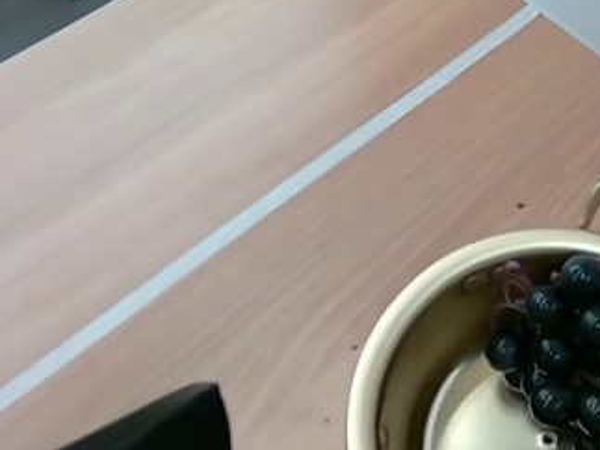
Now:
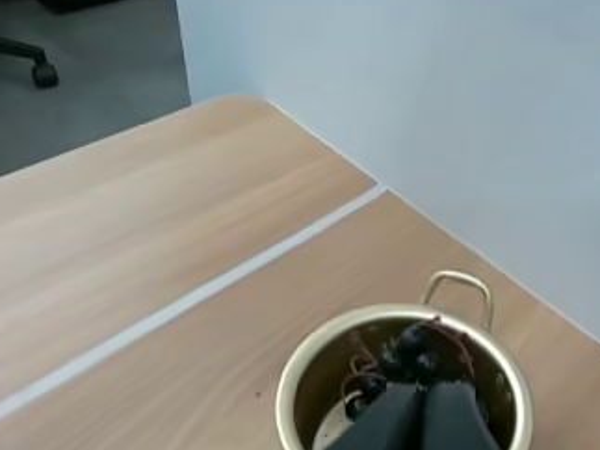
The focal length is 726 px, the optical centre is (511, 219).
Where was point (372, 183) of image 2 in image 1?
[519, 3]
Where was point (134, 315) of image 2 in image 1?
[202, 225]
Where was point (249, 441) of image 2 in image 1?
[344, 417]
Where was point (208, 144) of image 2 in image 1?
out of view
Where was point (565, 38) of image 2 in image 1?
out of view
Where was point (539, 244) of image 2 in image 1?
out of view
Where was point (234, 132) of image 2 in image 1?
out of view
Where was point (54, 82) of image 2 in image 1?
out of view
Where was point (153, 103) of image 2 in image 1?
out of view
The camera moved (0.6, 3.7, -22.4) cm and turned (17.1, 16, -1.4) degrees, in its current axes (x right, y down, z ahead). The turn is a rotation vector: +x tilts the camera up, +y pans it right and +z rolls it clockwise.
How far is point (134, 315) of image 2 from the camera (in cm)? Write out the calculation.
Same point in image 1: (202, 225)
Lens distortion: small
Without the rotation = (202, 225) rotated by (-17.1, -16, 1.4) degrees = (-109, 461)
Disparity in x = -109 − 134 = -243 px
Pixels from centre = -109 − 511 = -620 px
Depth = (focal length × move right − pixels from centre × move ahead) ÷ disparity = (726 × 0.6 − (-620) × (-22.4)) ÷ (-243) = (435.6 − 13888) ÷ (-243) = -13452.4 ÷ (-243) = 55.4 cm
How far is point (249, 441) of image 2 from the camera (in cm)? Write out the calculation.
Same point in image 1: (344, 417)
Lens distortion: small
Without the rotation = (344, 417) rotated by (-17.1, -16, 1.4) degrees = (51, 717)
Disparity in y = 717 − 441 = 276 px
Pixels from centre = 717 − 219 = 498 px
Depth = (focal length × move down − pixels from centre × move ahead) ÷ disparity = (726 × 3.7 − 498 × (-22.4)) ÷ 276 = (2686.2 − (-11155.2)) ÷ 276 = 13841.4 ÷ 276 = 50.1 cm
